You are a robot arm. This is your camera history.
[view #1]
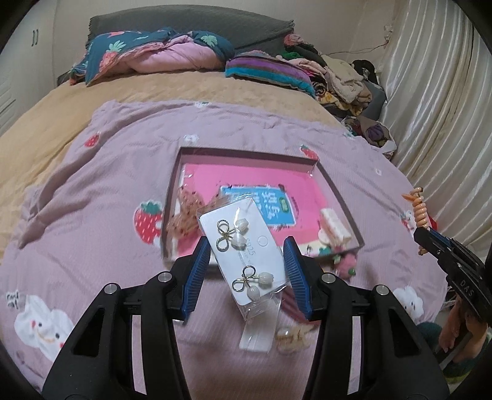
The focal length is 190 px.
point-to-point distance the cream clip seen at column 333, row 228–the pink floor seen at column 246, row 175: 191 mm
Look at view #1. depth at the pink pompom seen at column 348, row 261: 242 mm
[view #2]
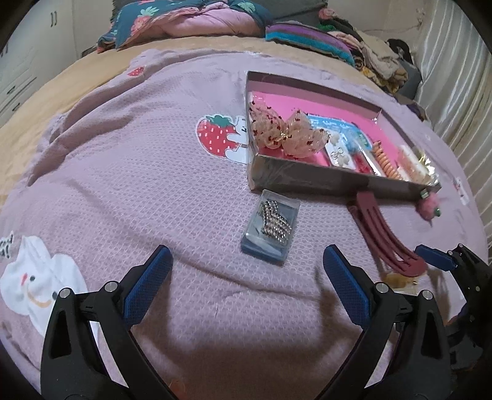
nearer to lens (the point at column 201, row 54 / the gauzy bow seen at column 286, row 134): the gauzy bow seen at column 286, row 134
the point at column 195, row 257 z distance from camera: 120 mm
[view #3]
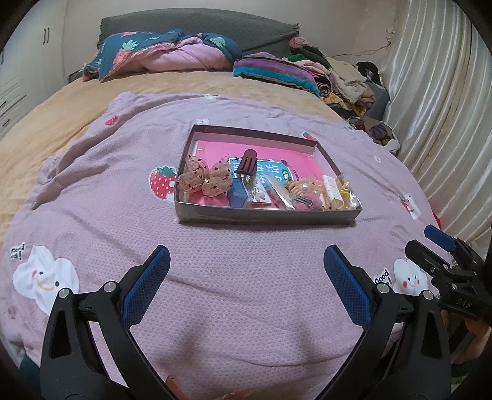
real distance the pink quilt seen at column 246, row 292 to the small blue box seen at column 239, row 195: 130 mm
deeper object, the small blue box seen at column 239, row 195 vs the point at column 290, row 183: the point at column 290, row 183
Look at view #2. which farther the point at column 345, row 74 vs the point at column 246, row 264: the point at column 345, row 74
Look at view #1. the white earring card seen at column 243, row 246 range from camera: 110 mm
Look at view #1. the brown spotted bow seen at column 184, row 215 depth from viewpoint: 242 mm
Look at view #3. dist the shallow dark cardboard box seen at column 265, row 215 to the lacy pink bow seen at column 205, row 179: 101 mm
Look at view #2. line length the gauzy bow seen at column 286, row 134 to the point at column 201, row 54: 408 mm
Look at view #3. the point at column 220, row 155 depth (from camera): 371 mm
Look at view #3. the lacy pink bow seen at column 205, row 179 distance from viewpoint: 276 mm
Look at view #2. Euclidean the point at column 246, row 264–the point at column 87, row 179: 178 mm
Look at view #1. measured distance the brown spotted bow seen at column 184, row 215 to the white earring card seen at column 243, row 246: 154 mm
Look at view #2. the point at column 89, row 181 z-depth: 143 mm
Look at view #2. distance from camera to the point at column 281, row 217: 133 mm
